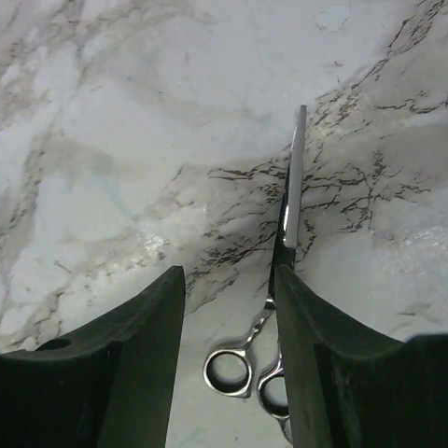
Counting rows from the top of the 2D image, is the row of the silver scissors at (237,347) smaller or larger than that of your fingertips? Larger
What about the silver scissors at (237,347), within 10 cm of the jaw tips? Yes
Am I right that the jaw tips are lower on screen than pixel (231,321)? No
